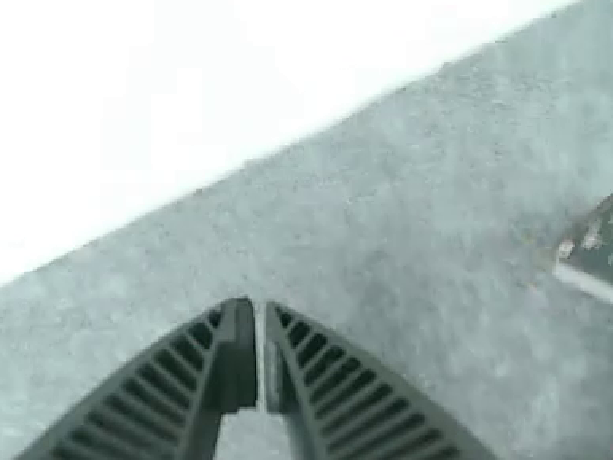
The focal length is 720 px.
Distance from camera: which is greater, point (144, 309) or point (394, 126)? point (394, 126)
Length of the straight line joining point (508, 371) and point (523, 390)? In m, please. approximately 0.010 meters
Let me know the depth of point (581, 378). In m, please. approximately 0.331 meters
Straight-line distance, point (126, 307) to point (394, 126)? In m, please. approximately 0.189 meters
I'd like the distance from the camera to point (508, 371). In m, please. approximately 0.337 meters
If you measured from the camera, how much farther would point (523, 390) be than point (177, 459)? In m, please. approximately 0.240 meters
